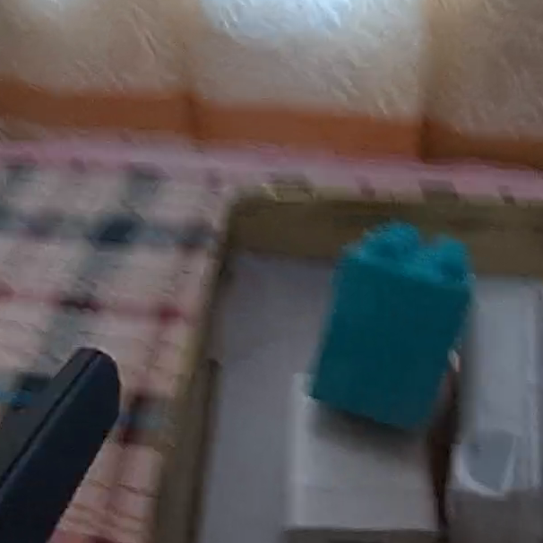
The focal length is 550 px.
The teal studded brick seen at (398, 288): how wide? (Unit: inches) 1.2
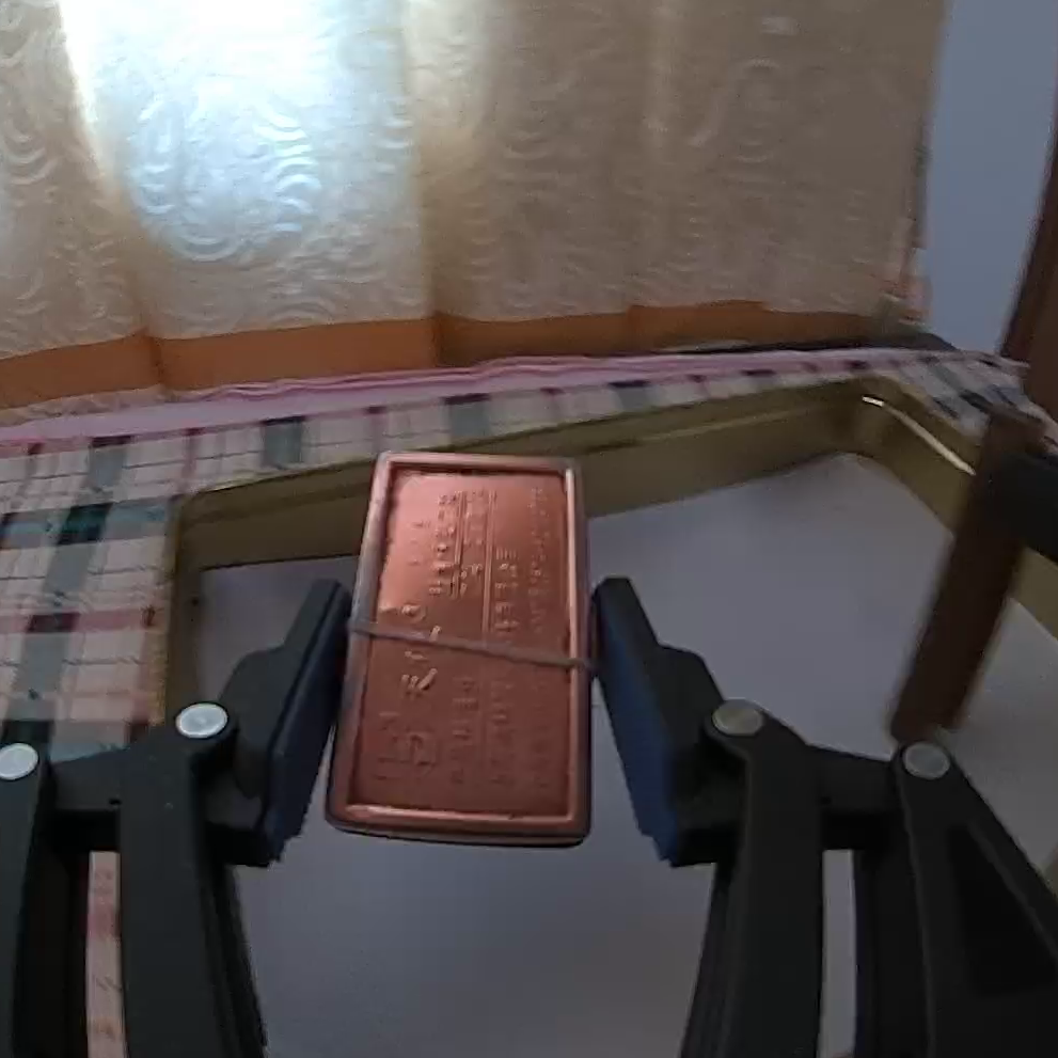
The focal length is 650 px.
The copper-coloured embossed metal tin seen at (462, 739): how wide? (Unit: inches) 1.6
